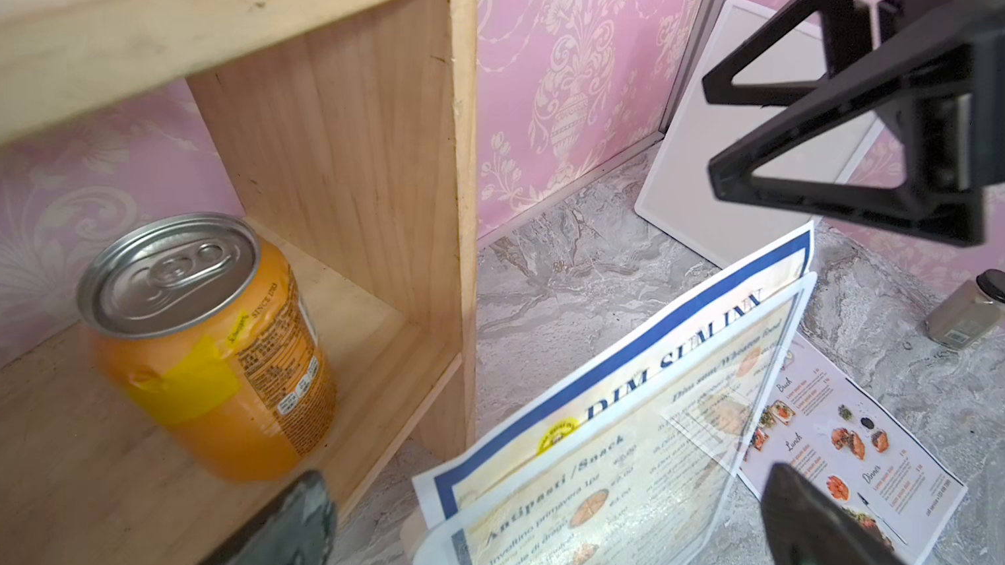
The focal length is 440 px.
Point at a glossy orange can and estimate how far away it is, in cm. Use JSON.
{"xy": [189, 298], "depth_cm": 14.9}
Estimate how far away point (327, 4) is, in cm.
10.4
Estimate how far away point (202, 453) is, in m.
0.184
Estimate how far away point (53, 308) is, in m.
0.315
